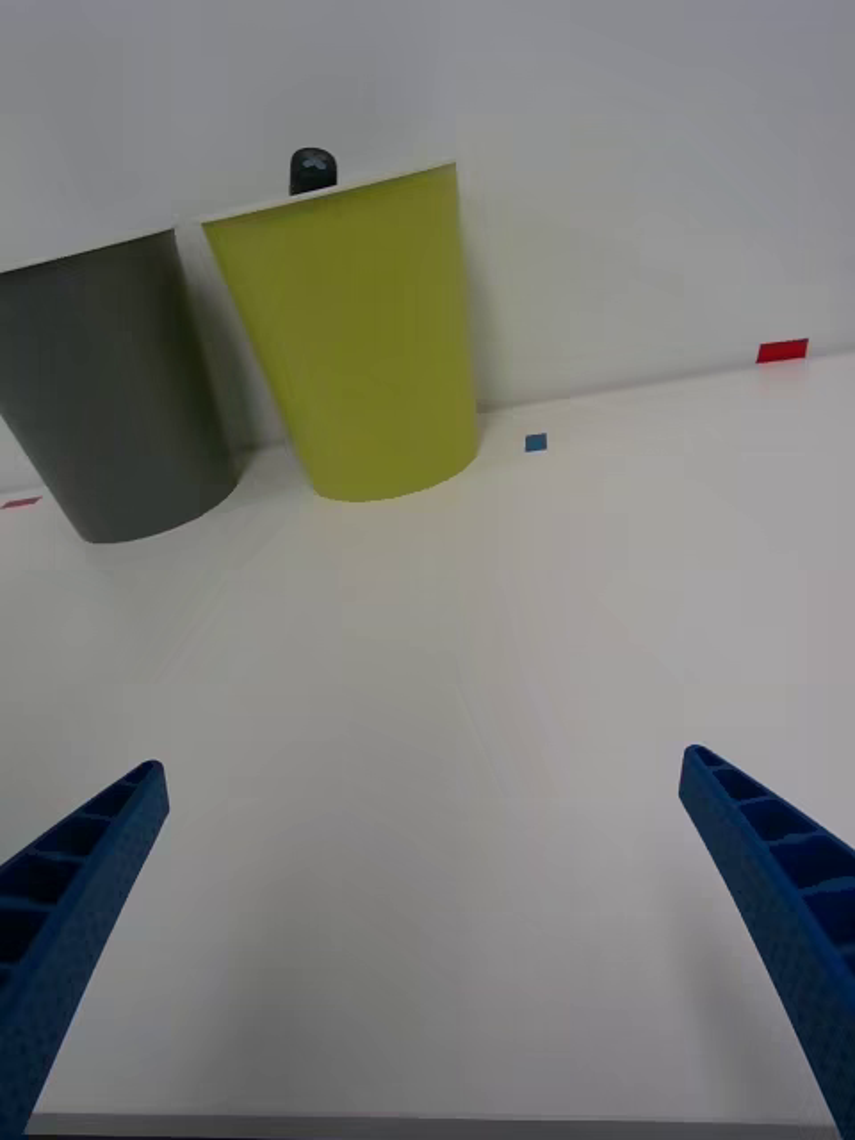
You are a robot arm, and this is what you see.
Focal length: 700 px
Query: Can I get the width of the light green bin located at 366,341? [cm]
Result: 16.9 centimeters
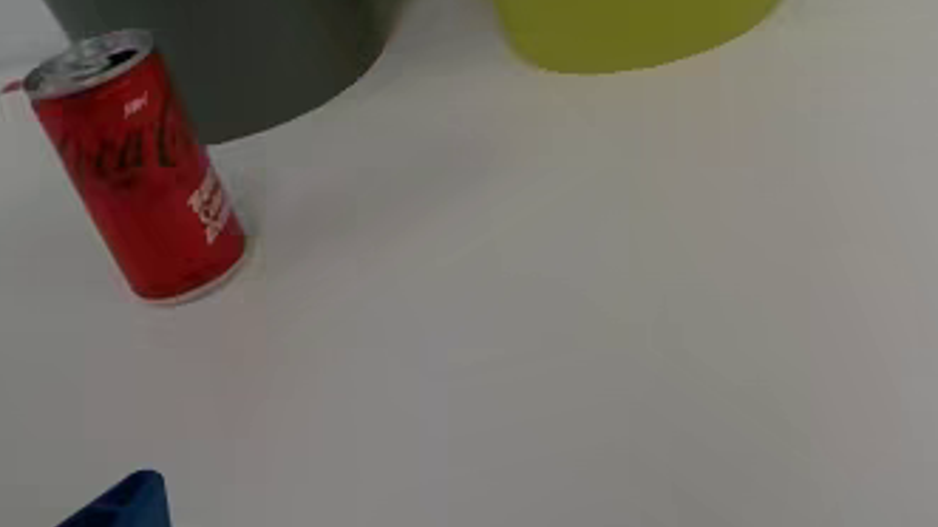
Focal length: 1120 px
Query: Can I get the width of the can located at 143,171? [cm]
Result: 5.0 centimeters
